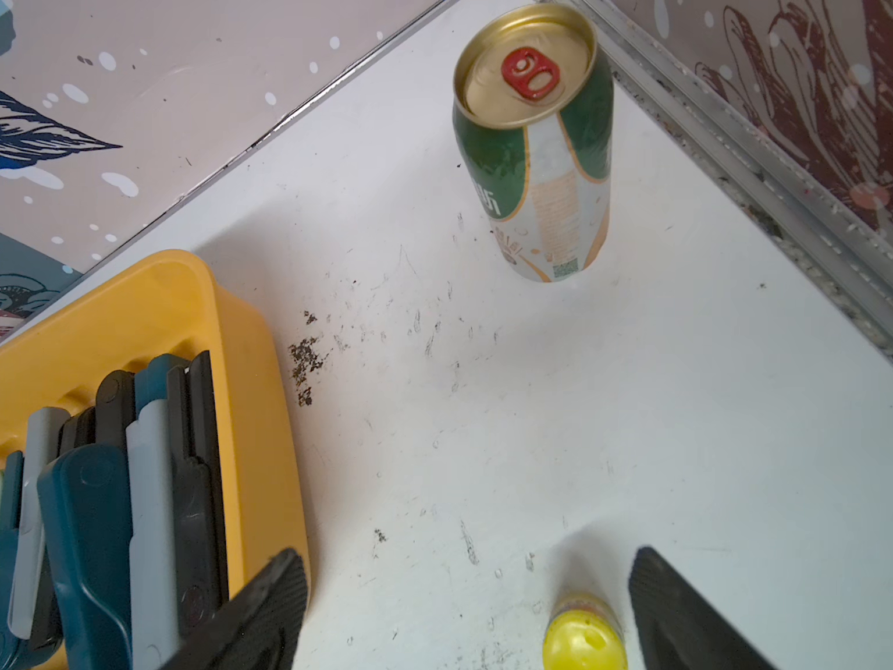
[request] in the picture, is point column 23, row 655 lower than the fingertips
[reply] Yes.
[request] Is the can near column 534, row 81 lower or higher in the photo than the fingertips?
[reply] Higher.
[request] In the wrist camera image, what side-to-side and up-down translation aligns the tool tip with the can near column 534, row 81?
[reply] 2.3 cm right; 10.4 cm up.
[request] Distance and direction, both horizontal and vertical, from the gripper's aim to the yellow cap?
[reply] 4.6 cm right; 8.5 cm down.
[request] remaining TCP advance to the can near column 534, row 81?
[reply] 10.7 cm.
